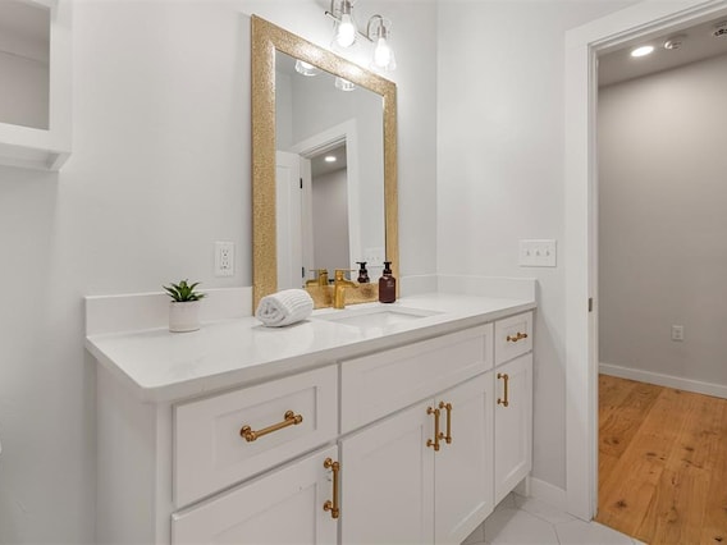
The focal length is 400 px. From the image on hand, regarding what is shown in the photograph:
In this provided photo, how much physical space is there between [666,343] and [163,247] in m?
3.62

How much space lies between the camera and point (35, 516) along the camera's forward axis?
104cm

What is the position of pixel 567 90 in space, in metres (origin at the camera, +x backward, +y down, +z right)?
(-1.64, -0.76, 0.85)

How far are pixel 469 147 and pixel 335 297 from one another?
1049 mm

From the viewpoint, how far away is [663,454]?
6.84 feet

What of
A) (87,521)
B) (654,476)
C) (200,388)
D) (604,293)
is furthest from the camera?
(604,293)

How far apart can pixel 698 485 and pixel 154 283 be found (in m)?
2.45

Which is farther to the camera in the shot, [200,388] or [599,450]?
[599,450]

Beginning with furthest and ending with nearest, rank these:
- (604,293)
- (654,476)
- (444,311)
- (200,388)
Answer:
(604,293) → (654,476) → (444,311) → (200,388)

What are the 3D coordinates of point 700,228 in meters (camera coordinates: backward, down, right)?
(-2.92, -0.33, 2.54)

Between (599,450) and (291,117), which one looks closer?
(291,117)

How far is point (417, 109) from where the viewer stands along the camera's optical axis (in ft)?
6.74

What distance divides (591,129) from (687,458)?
1792mm

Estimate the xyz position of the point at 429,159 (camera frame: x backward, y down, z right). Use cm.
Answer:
(-212, -61, 35)

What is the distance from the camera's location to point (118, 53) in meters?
1.14

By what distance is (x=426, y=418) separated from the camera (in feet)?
3.93

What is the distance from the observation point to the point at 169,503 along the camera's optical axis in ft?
2.34

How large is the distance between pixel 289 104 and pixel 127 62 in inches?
20.7

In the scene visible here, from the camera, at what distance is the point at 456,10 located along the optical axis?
6.71 feet

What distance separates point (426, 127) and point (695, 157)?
2304 millimetres

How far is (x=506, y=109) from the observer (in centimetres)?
186

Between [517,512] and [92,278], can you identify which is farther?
[517,512]

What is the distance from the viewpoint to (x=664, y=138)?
3052mm
